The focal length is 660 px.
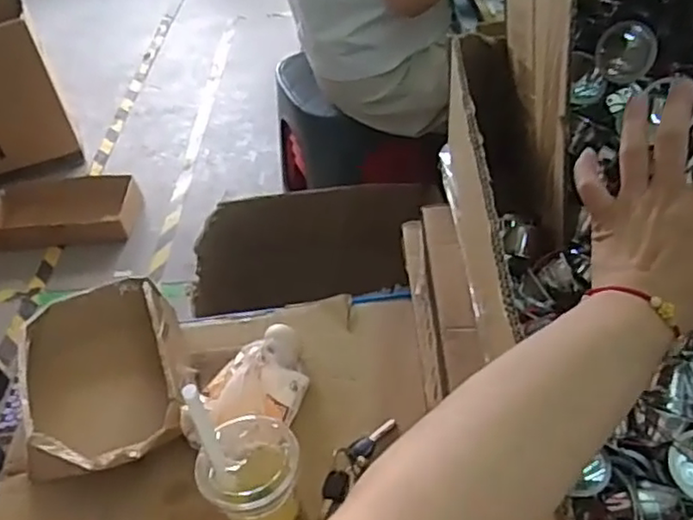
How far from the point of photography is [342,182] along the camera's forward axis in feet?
3.818

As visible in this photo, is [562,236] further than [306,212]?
No

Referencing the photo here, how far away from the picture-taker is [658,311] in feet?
1.103

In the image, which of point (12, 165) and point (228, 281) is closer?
point (228, 281)

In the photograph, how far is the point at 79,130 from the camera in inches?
78.72

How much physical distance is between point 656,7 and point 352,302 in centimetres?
49.1

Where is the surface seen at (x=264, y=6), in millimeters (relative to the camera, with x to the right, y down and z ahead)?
(-282, -881, 2327)

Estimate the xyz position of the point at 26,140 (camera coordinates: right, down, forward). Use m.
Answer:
(-0.880, -0.328, 1.869)

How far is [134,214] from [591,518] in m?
1.601

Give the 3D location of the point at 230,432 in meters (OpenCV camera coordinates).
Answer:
(-0.107, 0.160, 0.614)

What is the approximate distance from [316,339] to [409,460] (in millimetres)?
570

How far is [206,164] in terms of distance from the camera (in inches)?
75.34

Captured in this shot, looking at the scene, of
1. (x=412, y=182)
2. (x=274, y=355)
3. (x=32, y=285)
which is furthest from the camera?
(x=32, y=285)

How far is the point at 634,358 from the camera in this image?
0.326 metres

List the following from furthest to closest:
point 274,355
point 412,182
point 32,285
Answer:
point 32,285
point 412,182
point 274,355

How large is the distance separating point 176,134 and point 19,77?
43.3 centimetres

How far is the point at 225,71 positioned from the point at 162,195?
0.545 m

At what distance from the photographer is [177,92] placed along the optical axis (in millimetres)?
2127

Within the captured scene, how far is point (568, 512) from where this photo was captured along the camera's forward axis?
12.21 inches

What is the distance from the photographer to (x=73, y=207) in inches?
71.15

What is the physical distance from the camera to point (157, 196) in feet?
6.052
